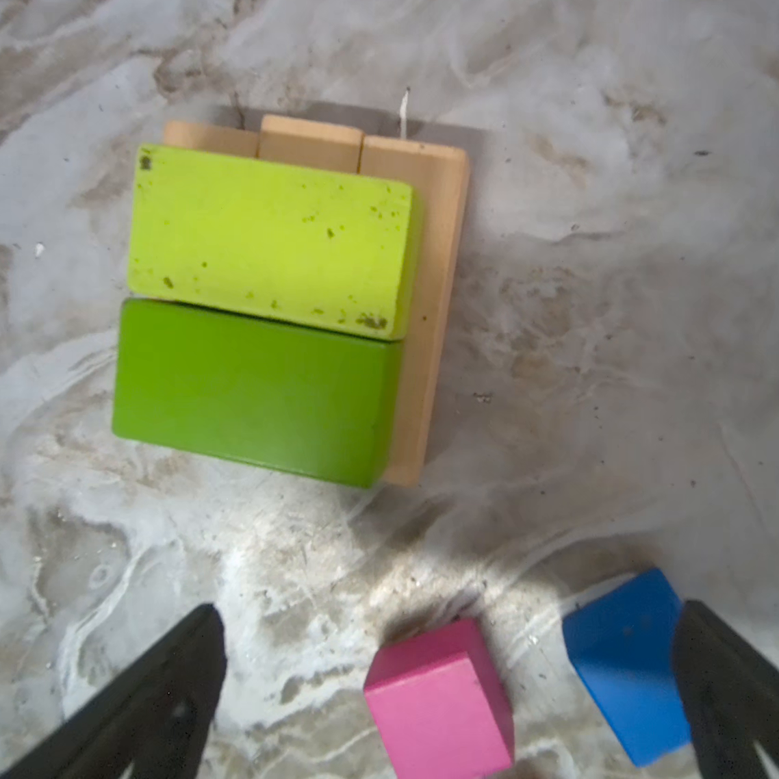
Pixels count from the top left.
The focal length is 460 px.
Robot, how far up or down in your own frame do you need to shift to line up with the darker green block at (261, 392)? up 0.038 metres
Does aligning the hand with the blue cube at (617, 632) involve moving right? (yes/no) yes
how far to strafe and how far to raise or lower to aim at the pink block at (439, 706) left 0.001 metres / down 0.034 metres
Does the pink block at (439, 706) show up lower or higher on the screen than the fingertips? lower
